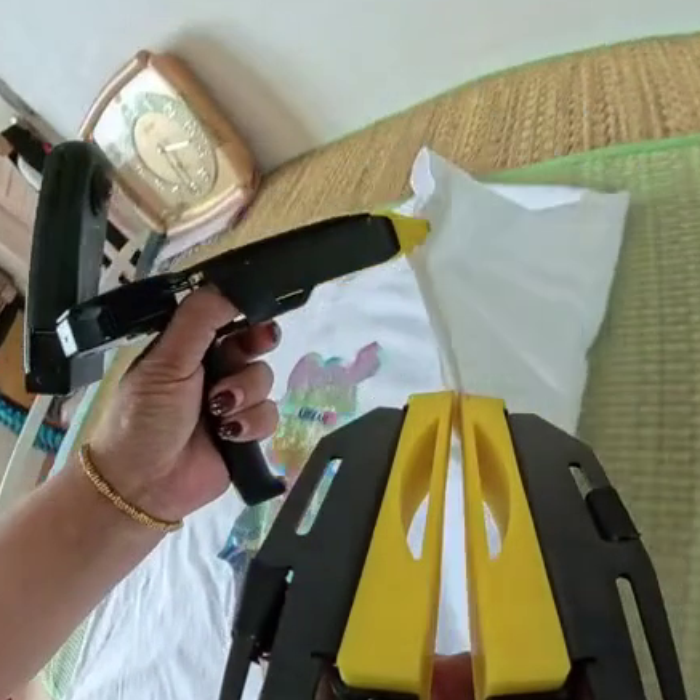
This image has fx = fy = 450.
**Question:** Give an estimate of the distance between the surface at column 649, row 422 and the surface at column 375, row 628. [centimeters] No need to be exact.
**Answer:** Straight line: 25 centimeters.

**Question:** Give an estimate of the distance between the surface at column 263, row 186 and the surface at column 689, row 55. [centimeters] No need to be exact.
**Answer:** Straight line: 81 centimeters.

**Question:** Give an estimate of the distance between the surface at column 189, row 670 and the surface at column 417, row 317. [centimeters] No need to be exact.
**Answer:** Straight line: 40 centimeters.

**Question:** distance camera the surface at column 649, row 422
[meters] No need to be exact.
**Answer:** Looks like 0.23 meters.

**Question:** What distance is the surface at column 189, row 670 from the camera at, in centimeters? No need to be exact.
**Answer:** Somewhere near 34 centimeters.

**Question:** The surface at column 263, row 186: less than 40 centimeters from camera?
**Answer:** no

